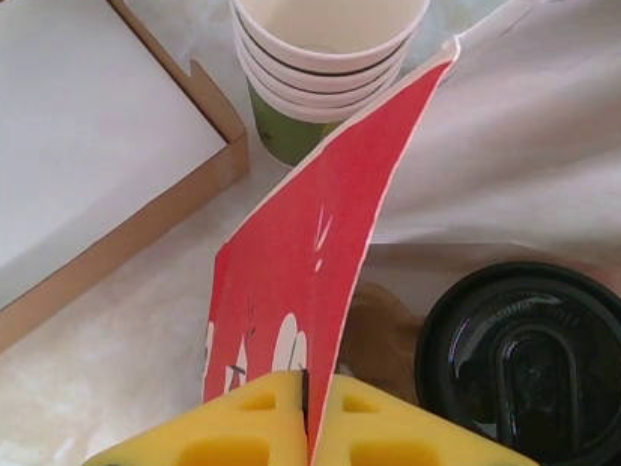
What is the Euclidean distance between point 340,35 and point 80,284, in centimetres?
20.6 cm.

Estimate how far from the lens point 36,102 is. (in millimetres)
374 mm.

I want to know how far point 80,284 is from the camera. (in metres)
0.335 m.

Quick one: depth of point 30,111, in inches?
14.6 in.

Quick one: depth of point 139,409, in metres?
0.337 m.

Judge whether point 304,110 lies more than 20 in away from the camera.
No.

